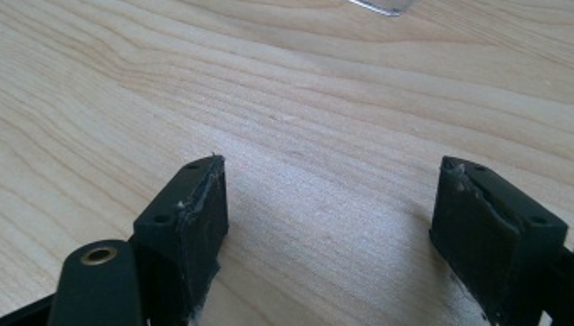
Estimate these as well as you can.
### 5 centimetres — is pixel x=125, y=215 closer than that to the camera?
No

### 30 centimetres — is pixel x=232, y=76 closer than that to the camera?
Yes

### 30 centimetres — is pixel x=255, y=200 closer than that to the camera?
Yes

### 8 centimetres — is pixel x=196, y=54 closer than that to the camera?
No

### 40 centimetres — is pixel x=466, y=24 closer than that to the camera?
Yes

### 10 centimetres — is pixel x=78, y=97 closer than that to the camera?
No

